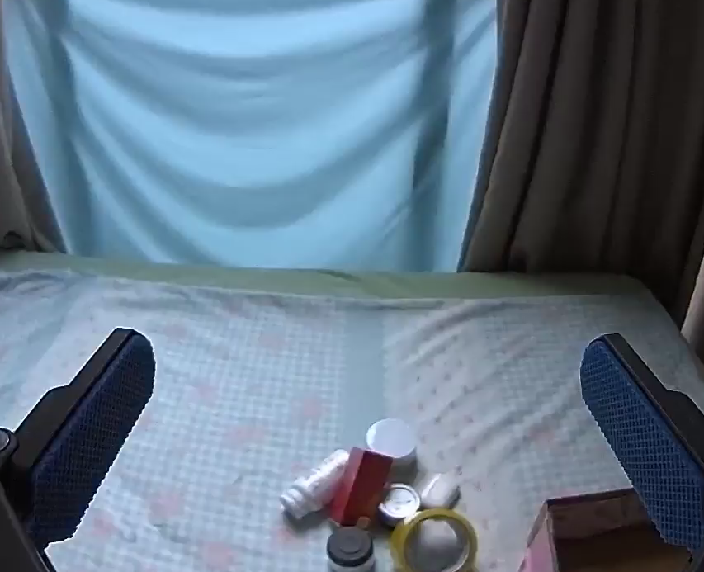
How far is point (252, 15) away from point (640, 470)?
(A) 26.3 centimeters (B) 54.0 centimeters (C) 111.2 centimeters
C
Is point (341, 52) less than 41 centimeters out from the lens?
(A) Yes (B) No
B
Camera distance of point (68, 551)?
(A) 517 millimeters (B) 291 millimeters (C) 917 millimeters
A
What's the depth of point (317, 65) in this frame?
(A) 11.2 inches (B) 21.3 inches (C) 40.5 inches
C
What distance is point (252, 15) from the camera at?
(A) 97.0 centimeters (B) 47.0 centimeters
A
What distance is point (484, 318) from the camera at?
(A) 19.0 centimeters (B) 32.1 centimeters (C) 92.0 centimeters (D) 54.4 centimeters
C
